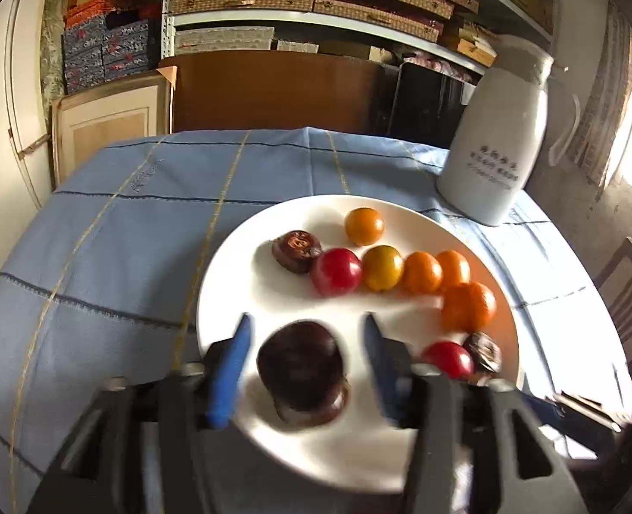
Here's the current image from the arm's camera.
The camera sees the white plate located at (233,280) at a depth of 18.9 centimetres.
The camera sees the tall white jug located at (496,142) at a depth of 28.0 centimetres.
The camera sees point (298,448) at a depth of 11.1 centimetres.
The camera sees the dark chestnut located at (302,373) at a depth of 10.6 centimetres.
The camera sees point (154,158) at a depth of 34.9 centimetres.
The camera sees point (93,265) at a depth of 19.6 centimetres.
